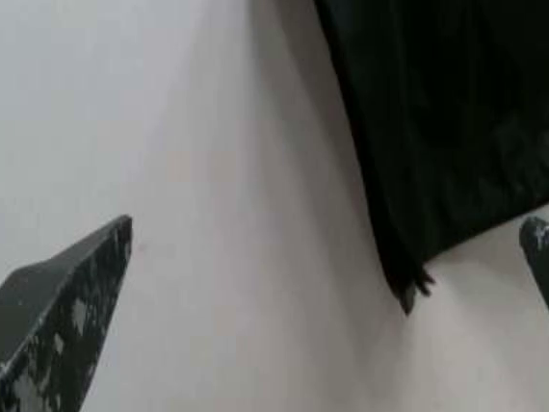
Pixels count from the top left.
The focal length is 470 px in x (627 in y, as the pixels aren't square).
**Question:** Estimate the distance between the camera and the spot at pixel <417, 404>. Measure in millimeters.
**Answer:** 474 millimetres

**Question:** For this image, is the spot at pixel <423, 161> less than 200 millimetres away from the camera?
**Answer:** No

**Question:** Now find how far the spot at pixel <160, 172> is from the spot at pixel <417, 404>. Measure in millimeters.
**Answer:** 308 millimetres

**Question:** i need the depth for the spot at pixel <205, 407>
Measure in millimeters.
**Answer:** 454 millimetres

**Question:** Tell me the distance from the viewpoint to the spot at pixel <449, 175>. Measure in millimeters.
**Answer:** 431 millimetres

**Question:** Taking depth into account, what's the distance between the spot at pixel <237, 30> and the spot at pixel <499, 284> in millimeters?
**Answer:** 323 millimetres

